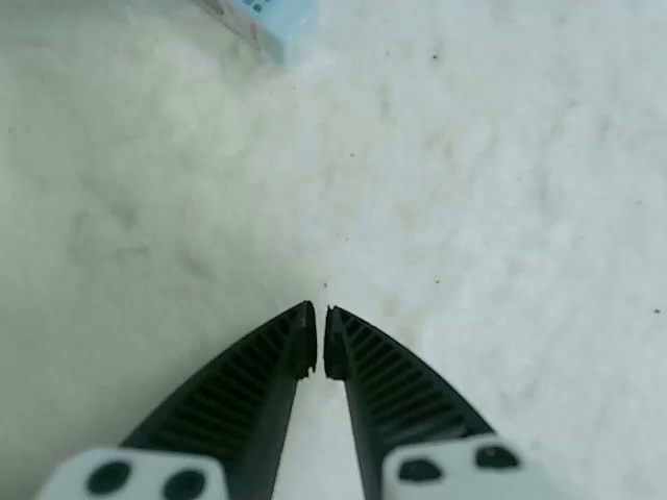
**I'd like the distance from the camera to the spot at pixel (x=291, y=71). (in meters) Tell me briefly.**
Estimated at 0.161 m.

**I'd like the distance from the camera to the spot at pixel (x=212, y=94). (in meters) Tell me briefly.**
Estimated at 0.156 m.

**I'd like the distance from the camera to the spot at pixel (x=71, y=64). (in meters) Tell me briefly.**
Estimated at 0.151 m.

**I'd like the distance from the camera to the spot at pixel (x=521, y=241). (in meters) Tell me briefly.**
Estimated at 0.165 m.

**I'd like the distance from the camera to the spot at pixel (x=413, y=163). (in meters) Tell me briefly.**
Estimated at 0.163 m.

